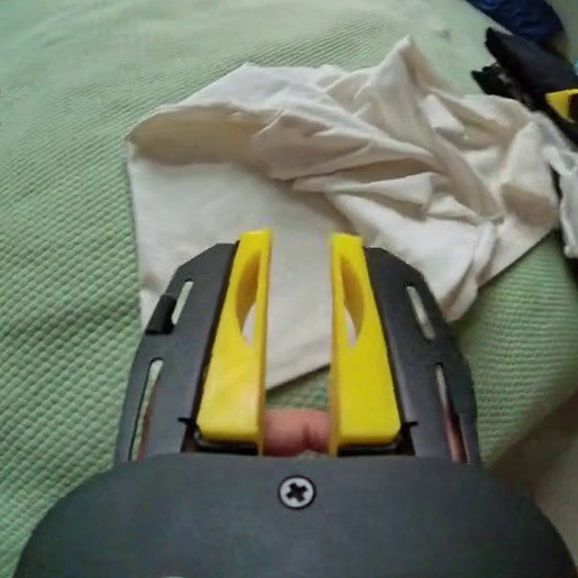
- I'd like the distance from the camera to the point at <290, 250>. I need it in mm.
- Roughly 281 mm
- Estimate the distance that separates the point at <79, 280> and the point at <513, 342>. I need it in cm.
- Roughly 43.3 cm
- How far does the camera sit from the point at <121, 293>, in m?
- Roughly 0.246 m
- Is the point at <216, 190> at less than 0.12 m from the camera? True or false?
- False
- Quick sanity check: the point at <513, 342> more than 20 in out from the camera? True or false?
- False
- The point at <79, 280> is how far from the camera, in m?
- Roughly 0.239 m
